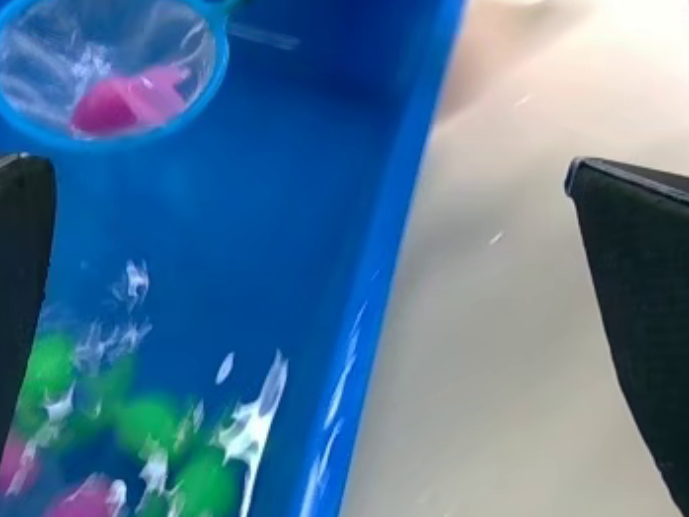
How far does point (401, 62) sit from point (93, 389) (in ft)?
0.670

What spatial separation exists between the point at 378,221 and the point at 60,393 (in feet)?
0.342

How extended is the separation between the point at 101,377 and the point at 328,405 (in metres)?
0.079

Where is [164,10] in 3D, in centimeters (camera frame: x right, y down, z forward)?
(-5.2, -7.2, 21.8)

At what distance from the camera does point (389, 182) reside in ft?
0.778

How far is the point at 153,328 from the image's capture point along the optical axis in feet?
0.798

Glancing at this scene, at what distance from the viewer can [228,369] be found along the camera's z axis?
0.242 meters

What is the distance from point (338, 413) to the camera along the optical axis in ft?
0.608

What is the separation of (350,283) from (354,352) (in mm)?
25

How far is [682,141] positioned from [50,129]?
0.367 meters

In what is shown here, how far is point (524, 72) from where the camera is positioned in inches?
18.03

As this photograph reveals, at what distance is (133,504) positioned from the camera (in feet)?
0.678

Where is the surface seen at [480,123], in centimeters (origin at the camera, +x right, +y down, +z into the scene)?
(7.0, -7.1, 41.1)

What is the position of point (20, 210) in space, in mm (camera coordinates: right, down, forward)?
(-35, -5, 81)

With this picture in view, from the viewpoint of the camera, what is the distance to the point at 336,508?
17.3 cm

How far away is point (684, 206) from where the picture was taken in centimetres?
7.7

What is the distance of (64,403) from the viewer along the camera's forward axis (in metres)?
0.218

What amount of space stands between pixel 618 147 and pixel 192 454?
30.6 cm
